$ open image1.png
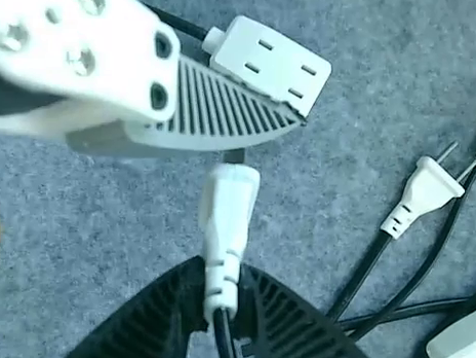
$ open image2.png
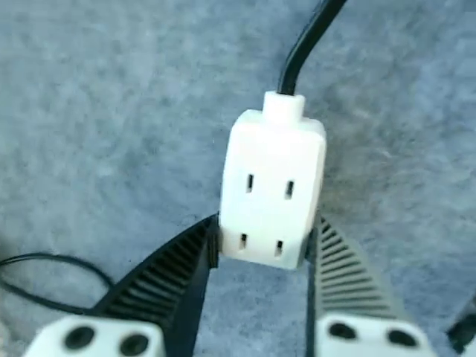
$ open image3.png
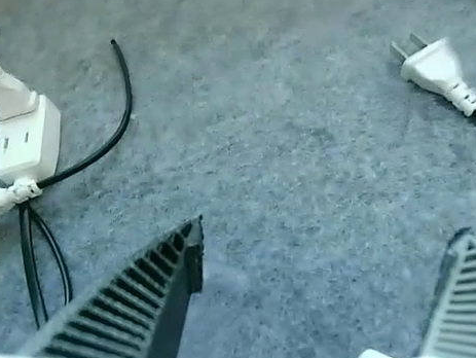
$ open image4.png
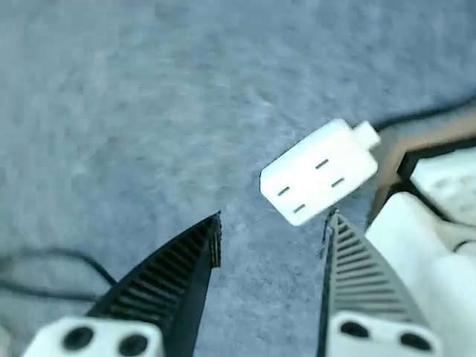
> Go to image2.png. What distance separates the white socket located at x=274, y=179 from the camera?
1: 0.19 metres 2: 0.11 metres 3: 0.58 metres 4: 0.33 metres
2
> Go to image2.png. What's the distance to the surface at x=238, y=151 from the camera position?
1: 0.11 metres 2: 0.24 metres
1
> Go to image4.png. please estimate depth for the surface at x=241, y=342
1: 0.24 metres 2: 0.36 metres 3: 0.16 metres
1
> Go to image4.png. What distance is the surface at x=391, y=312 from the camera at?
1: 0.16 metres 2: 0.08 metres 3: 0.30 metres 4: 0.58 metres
2
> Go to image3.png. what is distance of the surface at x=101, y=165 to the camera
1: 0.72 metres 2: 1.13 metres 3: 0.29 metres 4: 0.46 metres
3
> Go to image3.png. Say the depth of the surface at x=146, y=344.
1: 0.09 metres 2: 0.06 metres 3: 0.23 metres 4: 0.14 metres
1
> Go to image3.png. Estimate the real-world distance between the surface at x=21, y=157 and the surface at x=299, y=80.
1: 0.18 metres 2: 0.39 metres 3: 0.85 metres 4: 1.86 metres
1
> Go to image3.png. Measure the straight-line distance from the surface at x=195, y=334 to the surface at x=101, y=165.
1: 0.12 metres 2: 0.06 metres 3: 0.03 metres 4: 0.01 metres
1
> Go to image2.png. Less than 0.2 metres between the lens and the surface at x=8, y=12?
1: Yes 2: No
1
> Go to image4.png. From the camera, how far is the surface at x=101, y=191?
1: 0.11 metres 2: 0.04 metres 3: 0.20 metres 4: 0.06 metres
3
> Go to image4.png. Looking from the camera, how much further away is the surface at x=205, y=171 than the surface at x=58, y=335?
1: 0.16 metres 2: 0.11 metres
2
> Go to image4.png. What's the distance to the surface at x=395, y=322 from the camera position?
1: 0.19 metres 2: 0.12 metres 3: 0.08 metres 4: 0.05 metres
3
